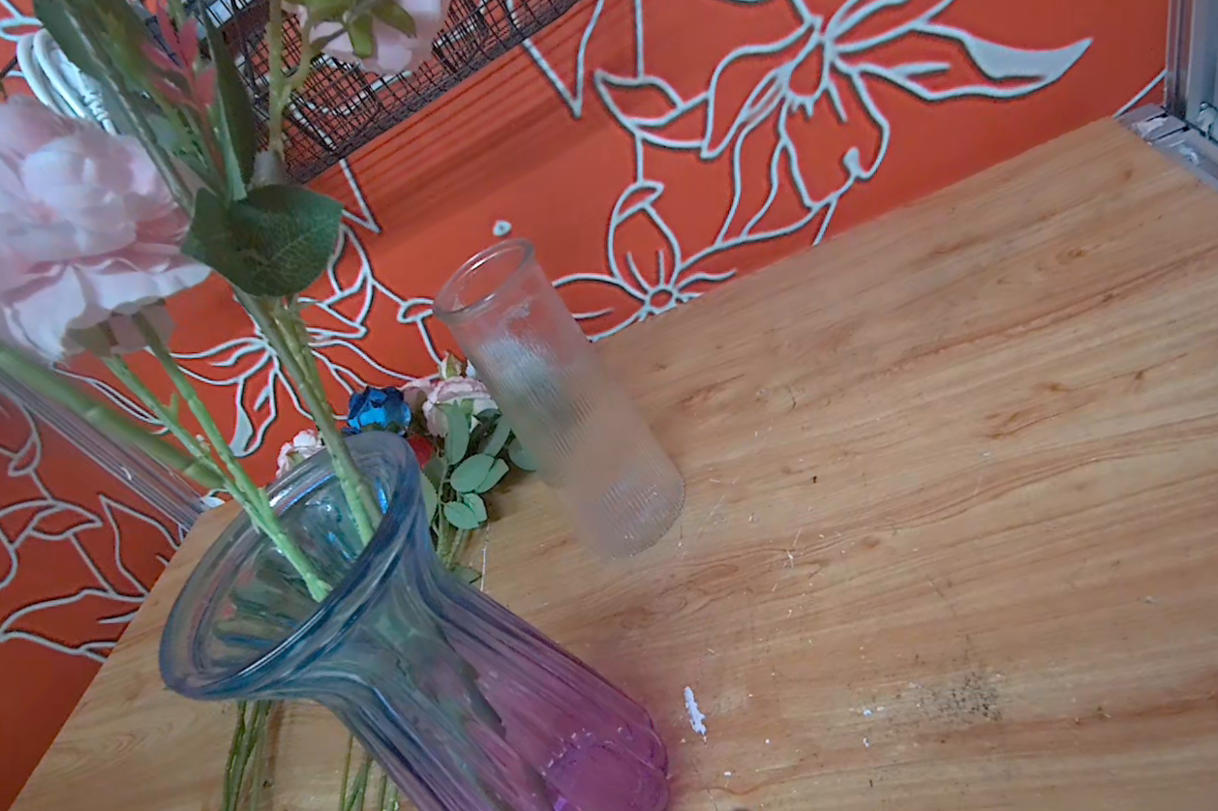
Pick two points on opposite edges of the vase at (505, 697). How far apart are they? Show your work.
Physical span ~ 22.5 cm
Edges: (228, 528), (666, 795)
Span in the image = sqrt((666 - 228)**2 + (795 - 528)**2) = 513 px
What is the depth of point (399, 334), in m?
0.740
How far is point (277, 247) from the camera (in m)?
0.219
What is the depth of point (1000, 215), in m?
0.509
